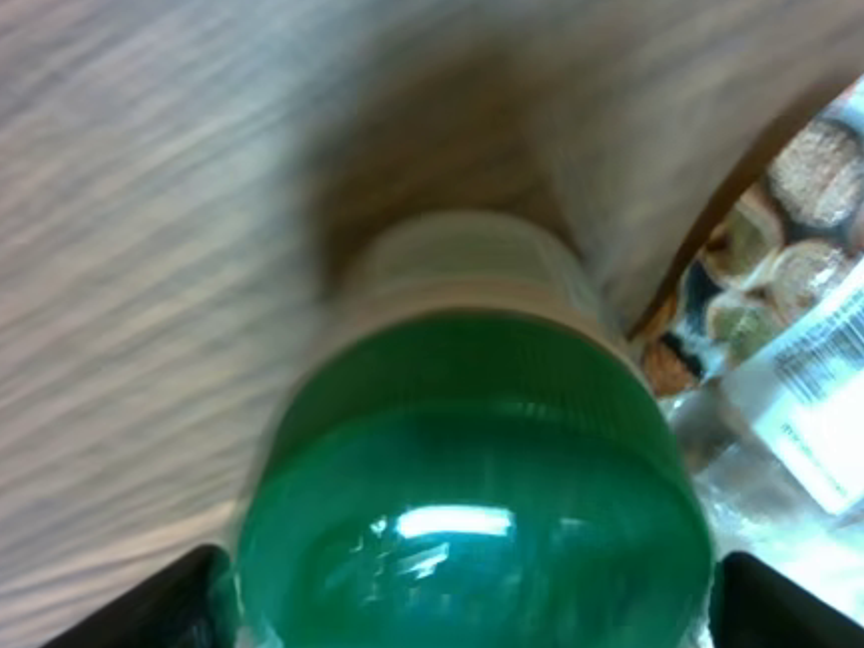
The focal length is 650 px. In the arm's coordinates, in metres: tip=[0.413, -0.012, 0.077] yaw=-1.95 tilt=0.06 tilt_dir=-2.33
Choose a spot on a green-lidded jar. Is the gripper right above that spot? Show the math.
Green-lidded jar: at (473, 549)
Going straight down, the gripper lands at: (477, 581)
Error right in the picture: about -0.001 m
Error up in the picture: about 0.020 m
Picture right, in the arm's axes = (cos(yaw), sin(yaw)) = (cos(-1.95), sin(-1.95)) = (-0.370, -0.929)
Picture up, in the arm's axes = (-sin(yaw), cos(yaw)) = (0.929, -0.370)
Move = error right * picture right + error up * picture up = -0.001 * (-0.370, -0.929) + 0.020 * (0.929, -0.370) = (0.019, -0.006) m
New position = tip + move = (0.413, -0.012) + (0.019, -0.006) = (0.432, -0.018) m
Length of the move = sqrt(0.019^2 + (-0.006)^2) = 0.01992 m
Lined up (within 0.02 m)? 0.01992 < 0.02, so yes
